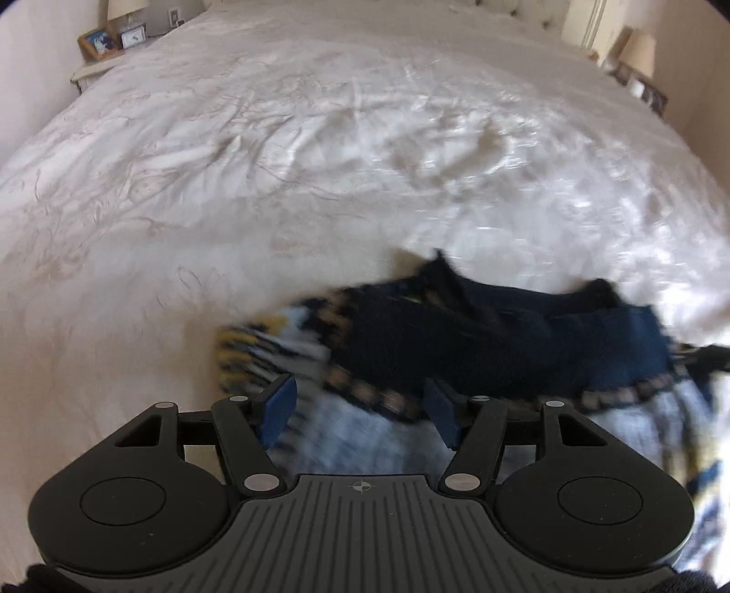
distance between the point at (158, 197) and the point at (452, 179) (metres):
0.29
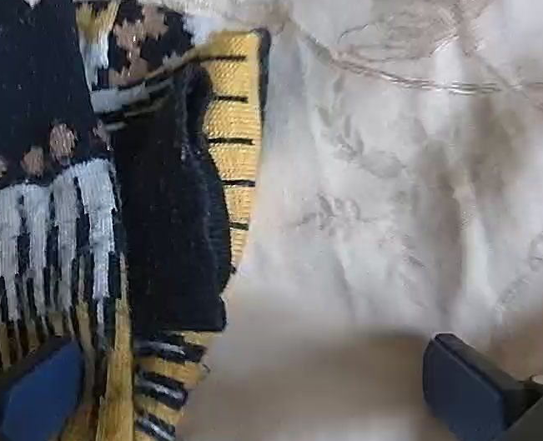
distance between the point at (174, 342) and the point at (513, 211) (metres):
0.09
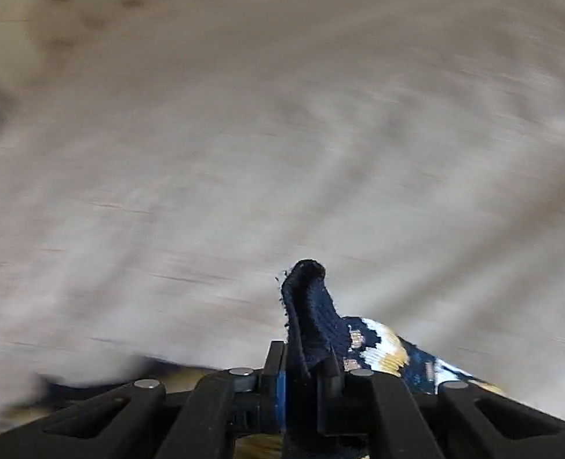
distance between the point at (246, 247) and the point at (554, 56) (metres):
0.53
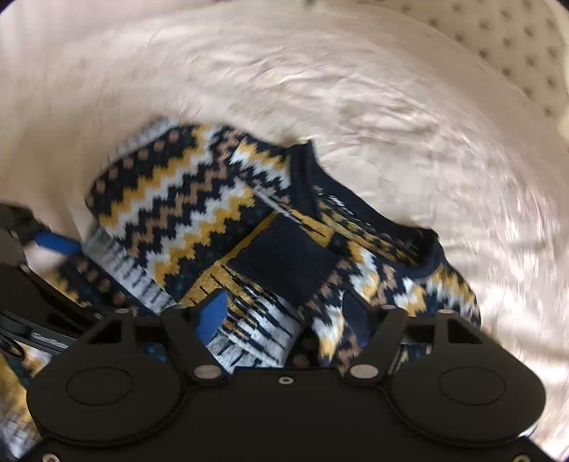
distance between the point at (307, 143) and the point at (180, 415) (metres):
0.27
